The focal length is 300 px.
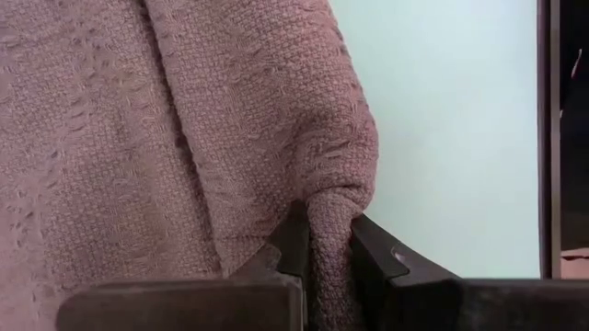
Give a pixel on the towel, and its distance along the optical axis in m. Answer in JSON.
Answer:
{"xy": [184, 138], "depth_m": 0.121}

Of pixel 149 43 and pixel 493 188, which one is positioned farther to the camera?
pixel 493 188

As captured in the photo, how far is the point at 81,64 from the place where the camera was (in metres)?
0.115

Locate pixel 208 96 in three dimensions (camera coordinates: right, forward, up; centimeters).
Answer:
(-3.3, 11.2, 2.7)

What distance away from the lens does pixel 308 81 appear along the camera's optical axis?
9.9cm

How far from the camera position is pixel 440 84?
0.155 meters

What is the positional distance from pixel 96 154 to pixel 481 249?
0.193 metres

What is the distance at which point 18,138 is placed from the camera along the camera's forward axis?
0.110m

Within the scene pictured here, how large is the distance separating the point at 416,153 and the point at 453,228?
46 mm

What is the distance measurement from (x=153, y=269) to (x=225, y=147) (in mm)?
54

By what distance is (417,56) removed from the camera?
0.152 meters

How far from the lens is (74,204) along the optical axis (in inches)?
4.35

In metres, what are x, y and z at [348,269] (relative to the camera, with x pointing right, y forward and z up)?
(0.014, 0.081, -0.028)

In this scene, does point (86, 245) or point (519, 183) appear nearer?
point (86, 245)

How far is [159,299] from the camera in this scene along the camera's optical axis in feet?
0.116

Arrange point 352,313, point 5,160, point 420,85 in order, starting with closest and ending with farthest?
point 352,313 < point 5,160 < point 420,85

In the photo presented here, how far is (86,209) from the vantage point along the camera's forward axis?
111mm
